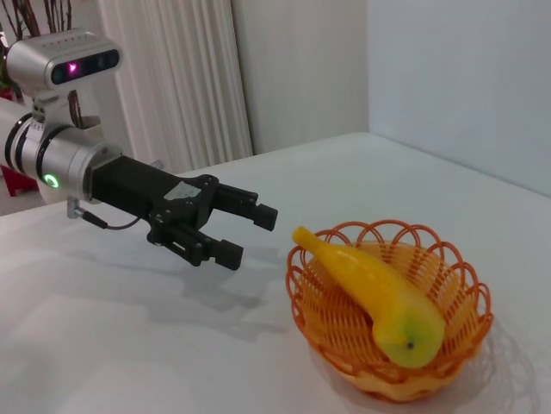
What's the distance to the spot at <178, 91> from the camera position? (in cm) 145 centimeters
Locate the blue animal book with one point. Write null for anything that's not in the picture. null
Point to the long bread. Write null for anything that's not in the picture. null
Locate the white curtain with one point. Write null for anything that's not in the picture. <173, 78>
is the spot at <246, 85> further away than 320 centimeters from cam No
Point to the basket, then give the depth in cm. Write null for anything that's not in the picture. <464, 293>, 35 centimeters
